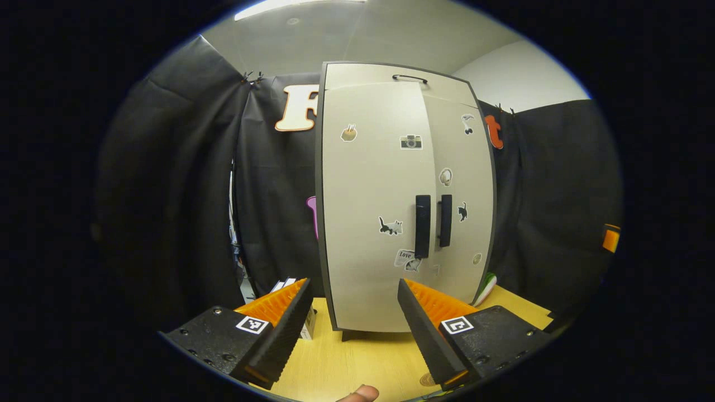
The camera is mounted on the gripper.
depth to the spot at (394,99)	13 inches
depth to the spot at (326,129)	15 inches
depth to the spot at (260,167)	27 inches
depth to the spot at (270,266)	28 inches
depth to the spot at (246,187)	26 inches
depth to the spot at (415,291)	5 inches
